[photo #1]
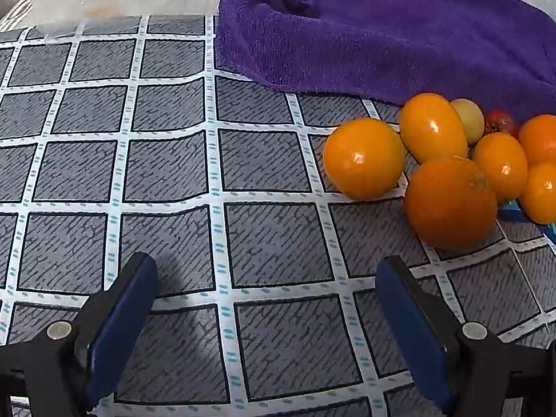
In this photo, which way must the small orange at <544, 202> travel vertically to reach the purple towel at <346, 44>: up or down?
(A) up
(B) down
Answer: A
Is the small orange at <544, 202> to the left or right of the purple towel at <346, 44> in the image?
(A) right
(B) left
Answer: A
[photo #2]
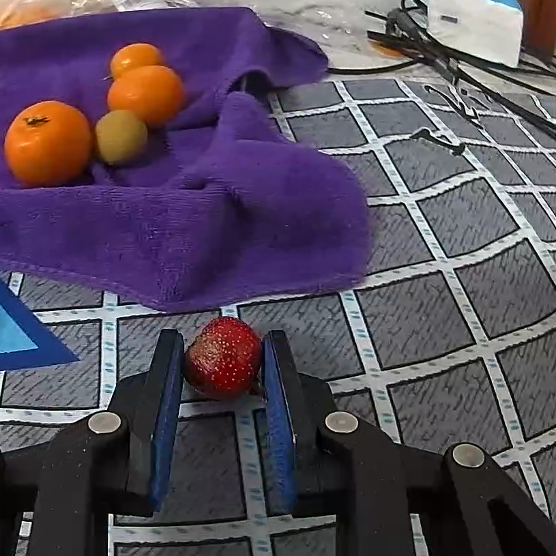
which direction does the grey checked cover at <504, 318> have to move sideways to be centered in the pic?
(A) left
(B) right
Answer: A
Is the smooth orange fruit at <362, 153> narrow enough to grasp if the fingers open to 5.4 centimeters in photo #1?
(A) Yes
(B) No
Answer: A
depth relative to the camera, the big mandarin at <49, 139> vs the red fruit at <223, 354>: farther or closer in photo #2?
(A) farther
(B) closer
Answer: A
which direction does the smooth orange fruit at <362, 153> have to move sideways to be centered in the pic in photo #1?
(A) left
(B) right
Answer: A
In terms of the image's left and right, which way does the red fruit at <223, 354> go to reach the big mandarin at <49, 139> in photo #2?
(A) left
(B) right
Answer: A
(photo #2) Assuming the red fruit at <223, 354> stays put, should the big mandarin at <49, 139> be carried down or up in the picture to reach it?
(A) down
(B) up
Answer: A
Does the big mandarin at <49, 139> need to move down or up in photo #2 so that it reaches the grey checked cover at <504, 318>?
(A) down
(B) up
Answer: A
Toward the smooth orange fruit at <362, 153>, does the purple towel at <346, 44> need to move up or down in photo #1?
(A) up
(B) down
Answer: B
